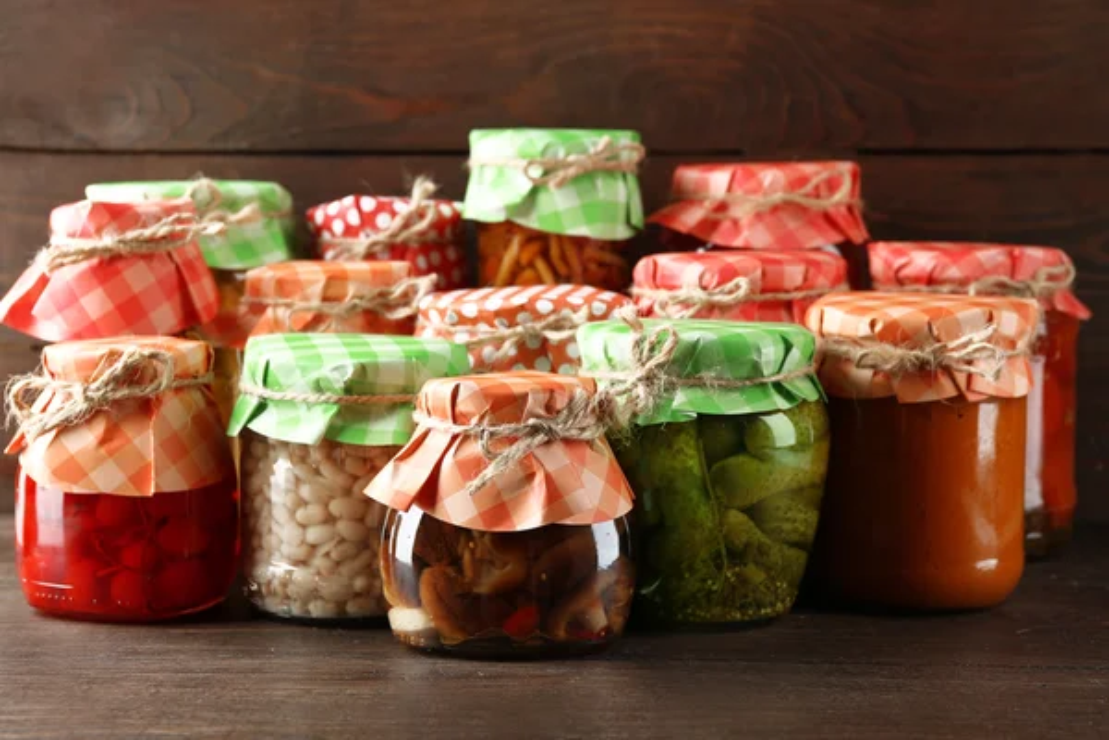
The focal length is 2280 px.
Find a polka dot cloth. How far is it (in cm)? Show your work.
Location: (512, 313)
Edge pixels: (416, 326), (631, 302)
Size in the image = √((631 − 416)² + (326 − 302)²) = 216 px
Real size ≈ 9.6 cm
Depth = focal length × real size ÷ size in the image = 2280 × 9.6 ÷ 216 = 101.3 cm
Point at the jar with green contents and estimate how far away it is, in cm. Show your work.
Location: (718, 461)
Edge pixels: (695, 320), (740, 620)
Size in the image = √((740 − 695)² + (620 − 320)²) = 303 px
Real size ≈ 12.4 cm
Depth = focal length × real size ÷ size in the image = 2280 × 12.4 ÷ 303 = 93.3 cm
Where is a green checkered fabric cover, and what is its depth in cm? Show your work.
Location: (339, 380)
Edge pixels: (235, 402), (468, 369)
Size in the image = √((468 − 235)² + (402 − 369)²) = 235 px
Real size ≈ 9.6 cm
Depth = focal length × real size ÷ size in the image = 2280 × 9.6 ÷ 235 = 93.1 cm
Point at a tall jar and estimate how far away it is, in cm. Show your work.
Location: (925, 448)
Edge pixels: (917, 607), (928, 296)
Size in the image = √((928 − 917)² + (607 − 296)²) = 311 px
Real size ≈ 13.2 cm
Depth = focal length × real size ÷ size in the image = 2280 × 13.2 ÷ 311 = 96.8 cm
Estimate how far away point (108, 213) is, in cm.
101.2
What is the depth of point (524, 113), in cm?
117.1
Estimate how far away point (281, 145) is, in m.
1.176
